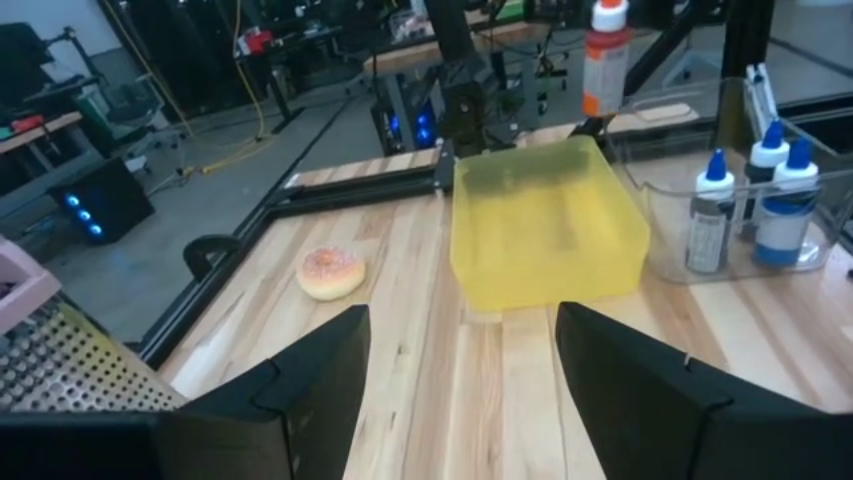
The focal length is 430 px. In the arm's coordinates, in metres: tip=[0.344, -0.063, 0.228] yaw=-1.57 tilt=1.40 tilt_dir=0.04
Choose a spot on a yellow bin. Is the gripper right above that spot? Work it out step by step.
Yellow bin: pixel (547, 234)
Where the gripper would land: below the picture
Offset right in the picture ≈ 0.086 m
Offset up in the picture ≈ 0.386 m
Picture right, in the arm's axes = (cos(yaw), sin(yaw)) = (cos(-1.57), sin(-1.57)) = (0.001, -1.000)
Picture up, in the arm's axes = (-sin(yaw), cos(yaw)) = (1.000, 0.001)
Move = offset right × picture right + offset up × picture up = 0.086 × (0.001, -1.000) + 0.386 × (1.000, 0.001) = (0.386, -0.086) m
New position = tip + move = (0.344, -0.063) + (0.386, -0.086) = (0.730, -0.149) m
Length of the move = √(0.386² + (-0.086)²) = 0.395 m
Lined up (within 0.02 m)? 0.395 ≥ 0.02, so no
